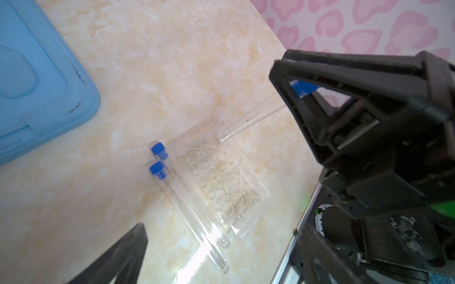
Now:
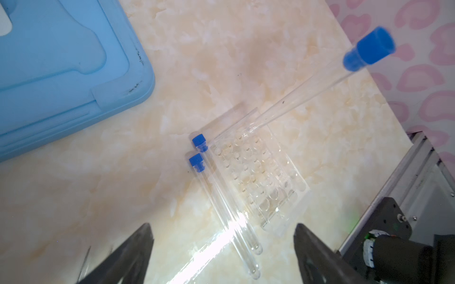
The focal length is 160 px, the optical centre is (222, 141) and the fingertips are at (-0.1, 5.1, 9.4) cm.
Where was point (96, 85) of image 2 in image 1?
[28, 110]
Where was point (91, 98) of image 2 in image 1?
[22, 123]
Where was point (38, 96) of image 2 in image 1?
out of view
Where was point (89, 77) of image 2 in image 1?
[18, 101]
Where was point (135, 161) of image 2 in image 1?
[84, 183]
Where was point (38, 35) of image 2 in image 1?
out of view
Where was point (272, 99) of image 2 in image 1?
[224, 104]
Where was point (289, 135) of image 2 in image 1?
[243, 135]
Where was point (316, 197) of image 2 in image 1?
[273, 186]
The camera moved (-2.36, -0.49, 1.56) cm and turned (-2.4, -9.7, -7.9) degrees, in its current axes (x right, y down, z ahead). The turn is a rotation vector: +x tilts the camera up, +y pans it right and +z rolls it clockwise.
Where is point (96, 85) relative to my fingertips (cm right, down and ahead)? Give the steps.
Same point in image 1: (28, 110)
Lens distortion: small
Corrected for the turn = (28, 110) rotated by (2.4, 9.7, 7.9) degrees = (88, 88)
Shift in x = 88 - 96 = -8 px, too small to triangulate
Depth by eye ≈ 17.7 cm
Right of the camera ≈ -13.9 cm
Down from the camera ≈ -5.8 cm
From the fingertips = (right, down, depth) - fingertips = (-13.9, -5.8, 17.7) - (-0.1, 5.1, 9.4) = (-13.8, -10.9, 8.3) cm
Between the fingers? no
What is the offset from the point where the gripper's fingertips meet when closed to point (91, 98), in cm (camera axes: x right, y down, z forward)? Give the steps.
Same point in image 1: (22, 123)
Lens distortion: small
Corrected for the turn = (22, 123) rotated by (2.4, 9.7, 7.9) degrees = (82, 98)
Shift in x = 82 - 91 = -9 px, too small to triangulate
Depth by eye ≈ 17.3 cm
Right of the camera ≈ -14.2 cm
Down from the camera ≈ -4.4 cm
From the fingertips = (right, down, depth) - fingertips = (-14.2, -4.4, 17.3) - (-0.1, 5.1, 9.4) = (-14.1, -9.5, 7.9) cm
Between the fingers? no
